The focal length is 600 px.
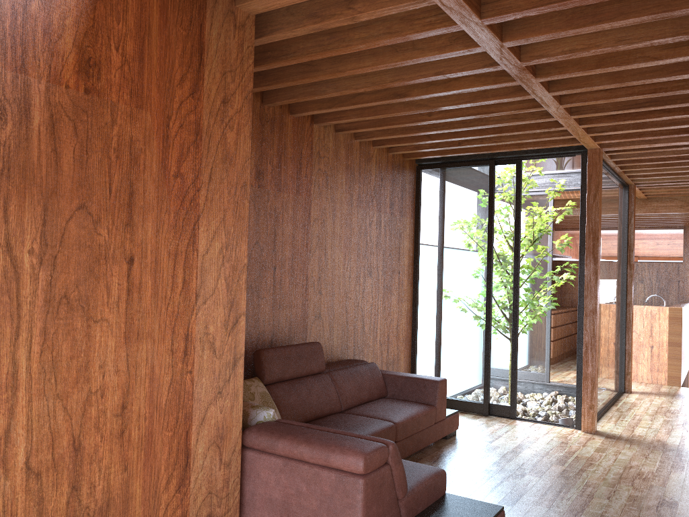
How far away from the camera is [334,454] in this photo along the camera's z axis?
2.28 m

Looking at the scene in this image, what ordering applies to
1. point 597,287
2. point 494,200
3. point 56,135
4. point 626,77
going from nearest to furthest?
point 56,135 → point 626,77 → point 597,287 → point 494,200

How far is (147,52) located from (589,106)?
2.86 meters

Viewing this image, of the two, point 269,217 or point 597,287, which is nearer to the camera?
point 269,217

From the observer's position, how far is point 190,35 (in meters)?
2.21

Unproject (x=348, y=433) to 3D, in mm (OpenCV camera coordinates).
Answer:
(-26, 725, 2527)

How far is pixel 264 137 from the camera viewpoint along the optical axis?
384cm

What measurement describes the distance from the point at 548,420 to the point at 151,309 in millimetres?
4474

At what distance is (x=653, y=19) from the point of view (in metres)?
2.41

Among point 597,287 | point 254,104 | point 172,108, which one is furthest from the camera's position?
point 597,287

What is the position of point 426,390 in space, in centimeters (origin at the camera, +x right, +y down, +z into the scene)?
(53, 93, 434)

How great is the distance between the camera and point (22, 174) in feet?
5.55

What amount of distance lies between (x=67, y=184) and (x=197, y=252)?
560 millimetres

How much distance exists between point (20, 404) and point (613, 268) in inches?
218

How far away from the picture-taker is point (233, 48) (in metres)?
2.40

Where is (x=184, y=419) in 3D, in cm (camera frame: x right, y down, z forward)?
(-63, 58, 221)

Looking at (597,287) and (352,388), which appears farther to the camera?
(597,287)

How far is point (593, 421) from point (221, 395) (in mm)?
3512

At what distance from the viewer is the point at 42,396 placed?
1750 millimetres

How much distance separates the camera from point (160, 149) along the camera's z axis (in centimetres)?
210

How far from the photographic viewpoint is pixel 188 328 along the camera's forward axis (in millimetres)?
2223

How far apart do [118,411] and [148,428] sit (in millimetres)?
146

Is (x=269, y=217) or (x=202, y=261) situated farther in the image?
(x=269, y=217)
